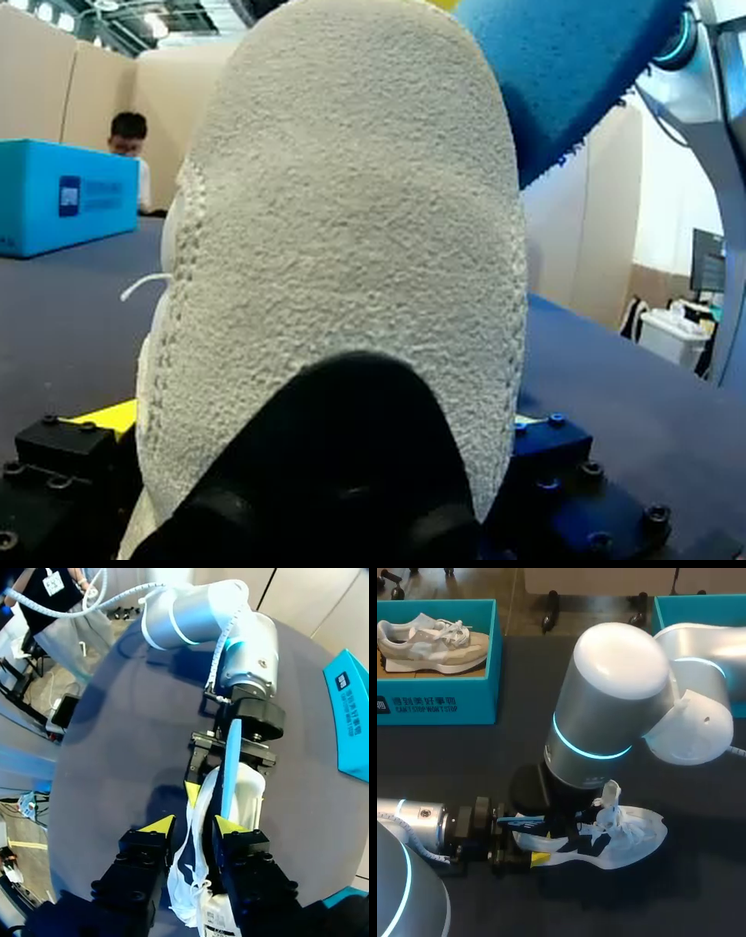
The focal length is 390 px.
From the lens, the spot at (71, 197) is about 0.400 m away.
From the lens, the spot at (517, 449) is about 0.085 m away.
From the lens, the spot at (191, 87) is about 2.170 m away.
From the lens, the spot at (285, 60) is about 0.069 m away.
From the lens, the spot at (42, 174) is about 0.326 m away.
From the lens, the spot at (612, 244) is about 2.550 m away.
